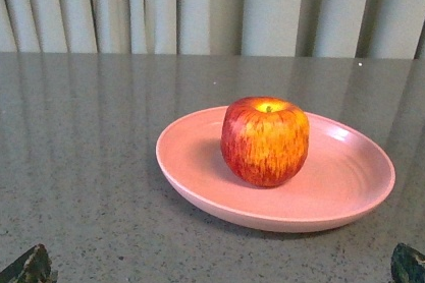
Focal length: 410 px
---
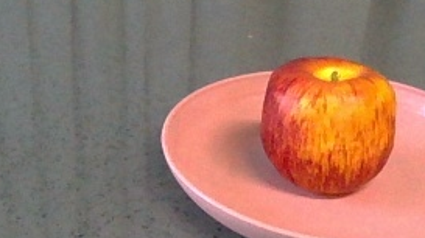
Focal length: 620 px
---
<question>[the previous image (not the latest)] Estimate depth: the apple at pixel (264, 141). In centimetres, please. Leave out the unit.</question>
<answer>29.9</answer>
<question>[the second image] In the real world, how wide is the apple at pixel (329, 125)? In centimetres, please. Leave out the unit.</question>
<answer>6.8</answer>
